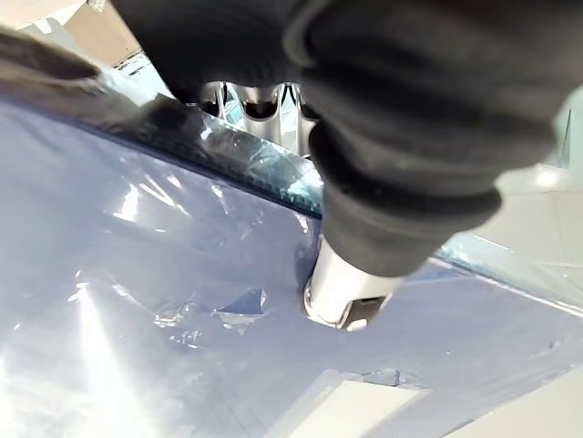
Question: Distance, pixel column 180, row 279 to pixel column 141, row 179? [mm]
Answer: Around 34 mm, point to point.

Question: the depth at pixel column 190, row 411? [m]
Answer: About 0.148 m from the camera.

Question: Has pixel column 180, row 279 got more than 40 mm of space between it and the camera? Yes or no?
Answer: yes

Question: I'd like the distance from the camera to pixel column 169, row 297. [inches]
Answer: Looks like 3.6 in.

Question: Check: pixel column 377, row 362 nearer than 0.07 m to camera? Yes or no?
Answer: no

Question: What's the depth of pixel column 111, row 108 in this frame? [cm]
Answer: The depth is 6.4 cm.

